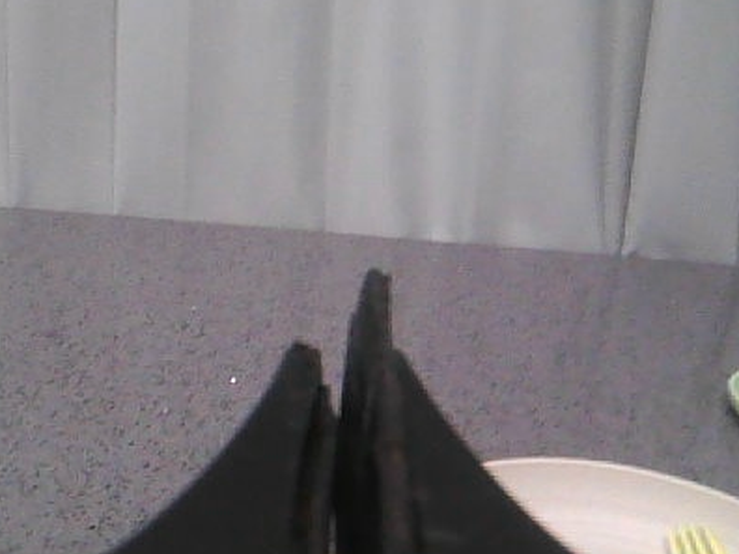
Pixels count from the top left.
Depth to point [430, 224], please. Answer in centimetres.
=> 80.0 cm
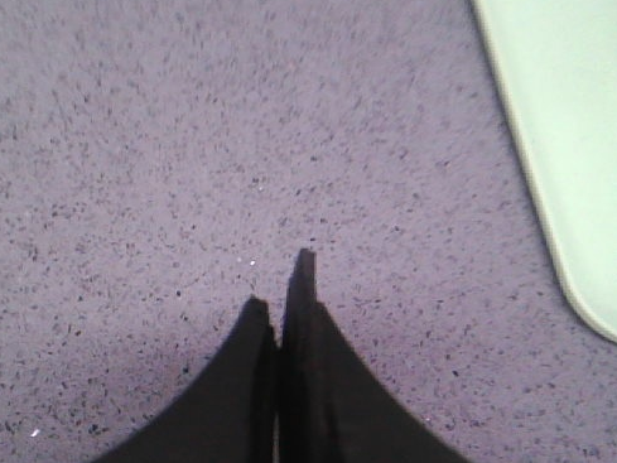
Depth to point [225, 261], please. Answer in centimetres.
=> 27.7 cm
